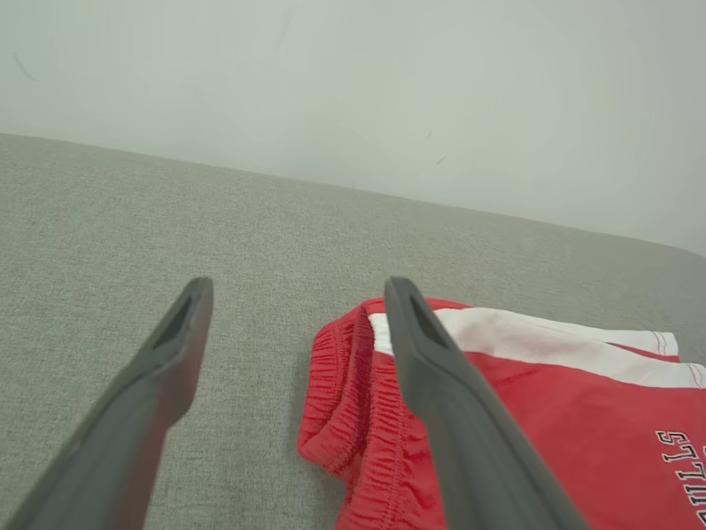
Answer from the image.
the spot at pixel column 555, row 144 depth: 67 cm.
Euclidean the spot at pixel column 307, row 77–the spot at pixel column 304, row 434: 47 cm.
distance the spot at pixel column 91, row 196 to the spot at pixel column 657, row 500: 40 cm.
distance to the spot at pixel column 304, row 434 minus distance to the spot at pixel column 453, row 505: 13 cm.
depth to the spot at pixel column 657, row 500: 24 cm.
the spot at pixel column 307, row 77 vs the spot at pixel column 42, row 429 nearer: The spot at pixel column 42, row 429.
